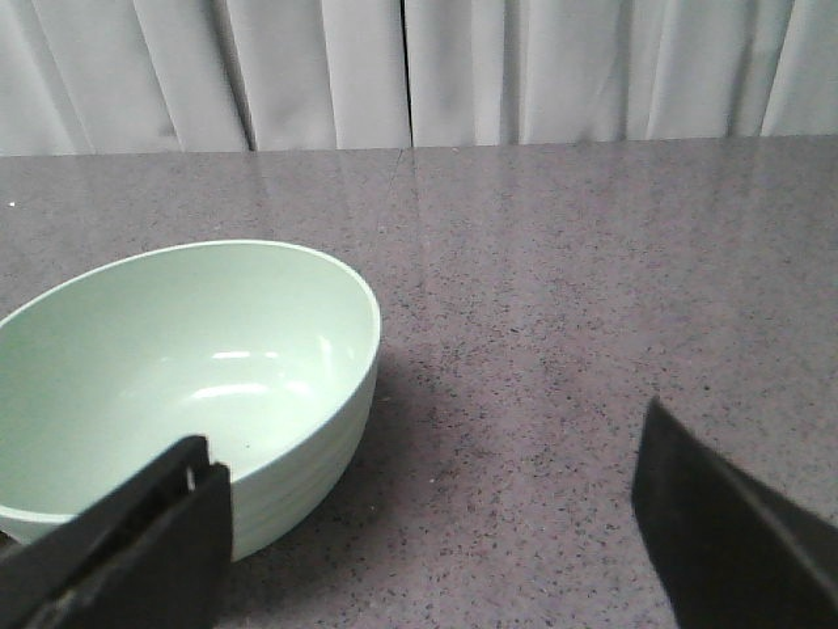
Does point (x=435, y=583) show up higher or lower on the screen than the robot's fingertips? lower
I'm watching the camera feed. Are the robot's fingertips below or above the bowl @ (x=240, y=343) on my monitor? below
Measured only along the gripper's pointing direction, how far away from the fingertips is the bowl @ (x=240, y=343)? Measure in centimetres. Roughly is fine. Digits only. 27
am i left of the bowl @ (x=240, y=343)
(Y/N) N
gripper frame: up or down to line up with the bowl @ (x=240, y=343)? down
